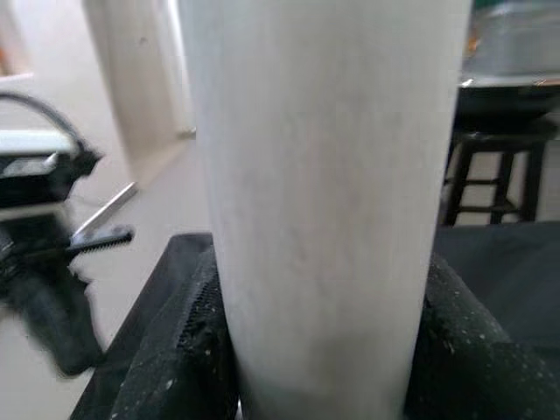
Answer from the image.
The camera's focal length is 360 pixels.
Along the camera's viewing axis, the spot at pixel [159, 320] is 0.06 meters out.
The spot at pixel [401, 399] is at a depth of 0.06 meters.
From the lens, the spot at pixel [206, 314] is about 0.06 meters away.
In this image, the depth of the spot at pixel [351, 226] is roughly 0.05 meters.
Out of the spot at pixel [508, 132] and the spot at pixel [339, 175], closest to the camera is the spot at pixel [339, 175].
